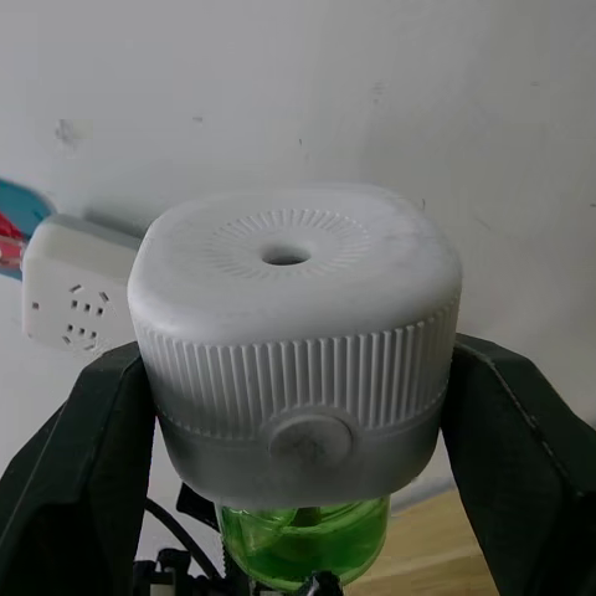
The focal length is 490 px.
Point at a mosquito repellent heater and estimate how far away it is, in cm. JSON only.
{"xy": [296, 337], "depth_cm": 6.9}
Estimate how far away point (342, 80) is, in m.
0.167
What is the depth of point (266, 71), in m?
0.168
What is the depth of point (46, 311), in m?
0.242
